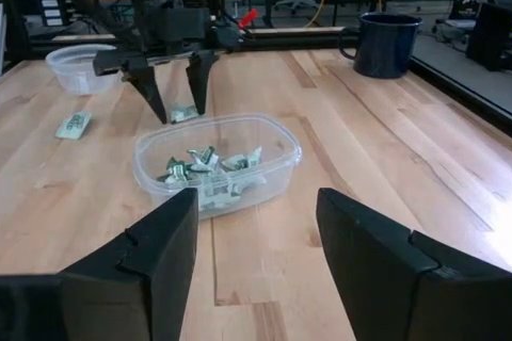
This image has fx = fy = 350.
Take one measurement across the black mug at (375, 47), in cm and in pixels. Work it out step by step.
True size ≈ 11.1 cm
Opposite edges: (370, 76), (383, 13)
Size in the image = √((383 - 370)² + (76 - 13)²) = 64 px
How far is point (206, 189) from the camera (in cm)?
28.2
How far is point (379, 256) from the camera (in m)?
0.072
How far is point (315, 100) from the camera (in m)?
0.504
